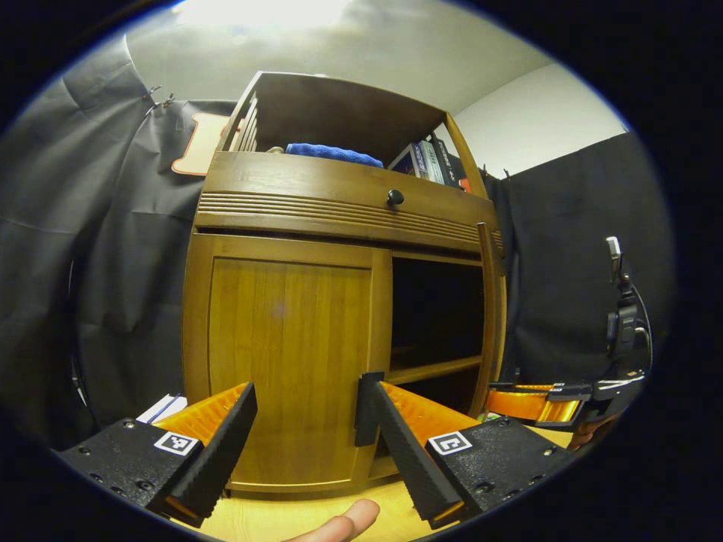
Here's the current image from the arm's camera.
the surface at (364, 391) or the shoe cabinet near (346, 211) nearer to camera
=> The surface at (364, 391).
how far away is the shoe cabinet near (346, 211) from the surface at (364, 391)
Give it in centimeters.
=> About 26.3 cm.
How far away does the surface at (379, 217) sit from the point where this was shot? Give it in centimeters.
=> About 33.3 cm.
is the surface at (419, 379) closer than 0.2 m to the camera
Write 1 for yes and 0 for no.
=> 0
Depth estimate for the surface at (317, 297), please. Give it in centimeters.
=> About 28.3 cm.
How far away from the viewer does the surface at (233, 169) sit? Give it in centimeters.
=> About 27.0 cm.
